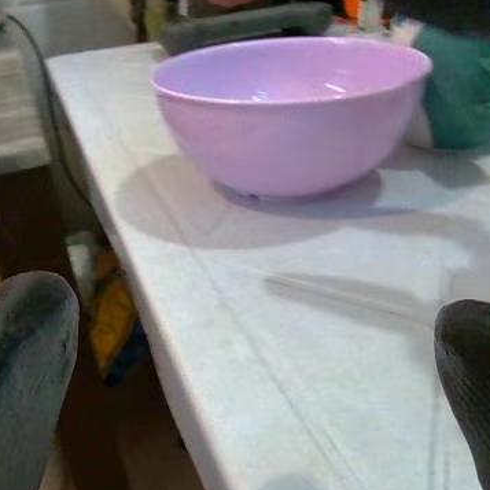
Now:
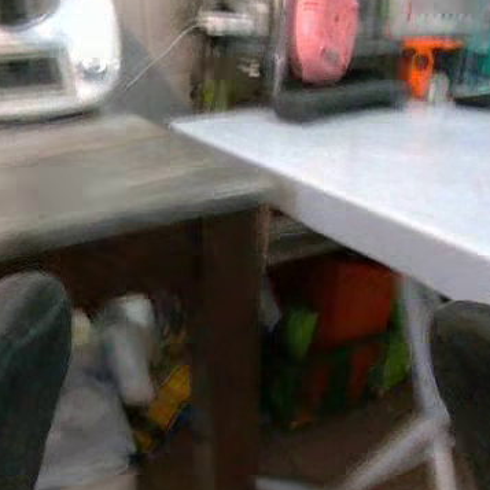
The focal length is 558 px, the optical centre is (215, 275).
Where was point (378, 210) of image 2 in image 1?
[104, 190]
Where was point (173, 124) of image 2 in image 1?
[49, 59]
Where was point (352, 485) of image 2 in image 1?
hidden
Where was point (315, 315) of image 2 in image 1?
hidden
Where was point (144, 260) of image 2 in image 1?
out of view
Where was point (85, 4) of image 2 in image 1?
out of view
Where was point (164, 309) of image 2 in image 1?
[90, 260]
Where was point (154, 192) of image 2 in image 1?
out of view
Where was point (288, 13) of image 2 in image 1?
out of view
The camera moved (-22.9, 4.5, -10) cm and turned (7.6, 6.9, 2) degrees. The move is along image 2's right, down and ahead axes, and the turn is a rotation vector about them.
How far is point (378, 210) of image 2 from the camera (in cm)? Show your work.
Same point in image 1: (104, 190)
Lens distortion: small
With the camera's turn undone = (104, 190) rotated by (-7.6, -6.9, -2) degrees = (32, 268)
Disparity in x = 32 - 378 = -346 px
Pixels from centre = 32 - 215 = -183 px
Depth = (focal length · move right - pixels from centre · move ahead) / disparity = (558 · (-22.9) - (-183) · (-10)) / (-346) = (-12778.2 - 1830) / (-346) = -14608.2 / (-346) = 42.2 cm
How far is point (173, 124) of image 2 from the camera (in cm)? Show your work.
Same point in image 1: (49, 59)
Lens distortion: small
With the camera's turn undone = (49, 59) rotated by (-7.6, -6.9, -2) degrees = (-25, 140)
Disparity in x = -25 - 173 = -198 px
Pixels from centre = -25 - 215 = -240 px
Depth = (focal length · move right - pixels from centre · move ahead) / disparity = (558 · (-22.9) - (-240) · (-10)) / (-198) = (-12778.2 - 2400) / (-198) = -15178.2 / (-198) = 76.7 cm
